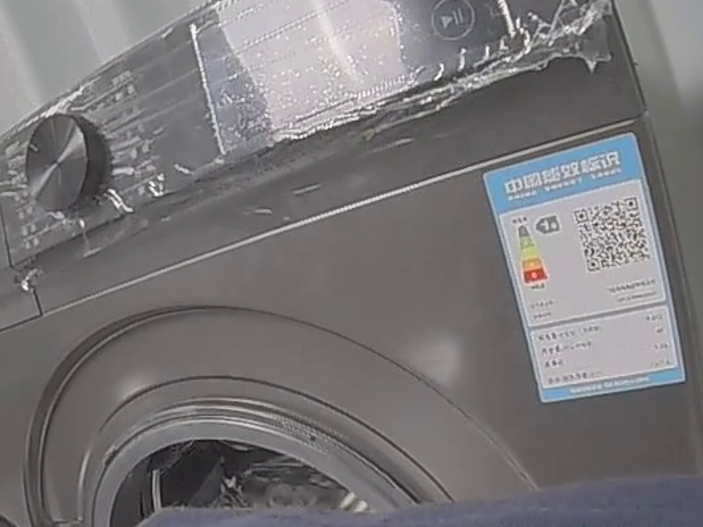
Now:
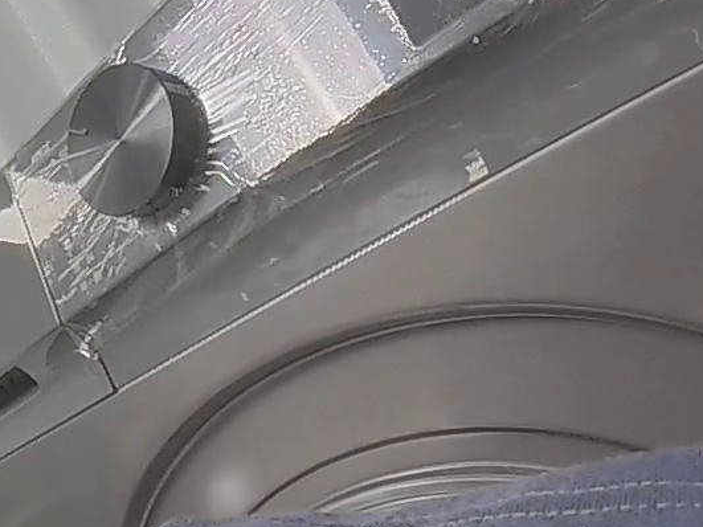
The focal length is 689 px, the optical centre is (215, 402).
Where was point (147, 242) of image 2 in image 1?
[68, 228]
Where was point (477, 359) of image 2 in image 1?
[254, 339]
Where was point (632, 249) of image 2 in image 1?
[340, 294]
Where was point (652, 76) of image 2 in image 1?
[361, 195]
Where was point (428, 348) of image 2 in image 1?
[227, 327]
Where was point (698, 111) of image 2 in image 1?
[386, 221]
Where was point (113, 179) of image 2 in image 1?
[49, 189]
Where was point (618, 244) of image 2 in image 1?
[333, 289]
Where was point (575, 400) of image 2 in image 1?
[308, 376]
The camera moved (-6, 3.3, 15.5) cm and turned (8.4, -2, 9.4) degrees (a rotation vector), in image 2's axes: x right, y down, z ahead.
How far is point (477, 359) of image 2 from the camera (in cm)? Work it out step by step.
Same point in image 1: (254, 339)
Lens distortion: too large to triangulate
Depth by eye ≈ 23.9 cm
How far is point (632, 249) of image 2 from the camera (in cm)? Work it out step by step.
Same point in image 1: (340, 294)
Lens distortion: too large to triangulate
Depth by eye ≈ 19.2 cm
